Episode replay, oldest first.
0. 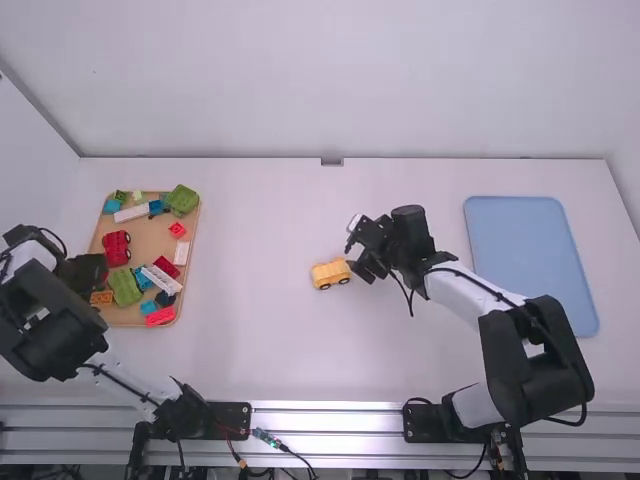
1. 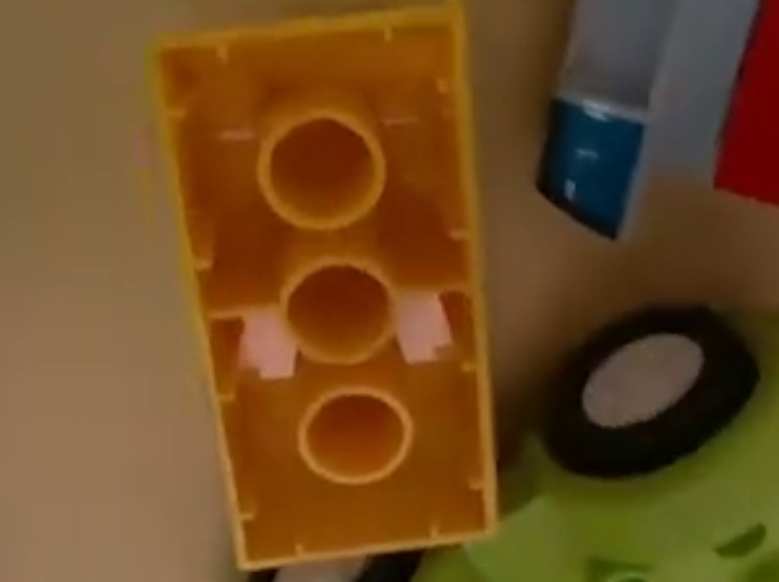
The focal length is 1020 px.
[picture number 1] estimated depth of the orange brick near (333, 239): 0.12 m
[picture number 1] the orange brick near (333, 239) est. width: 0.03 m
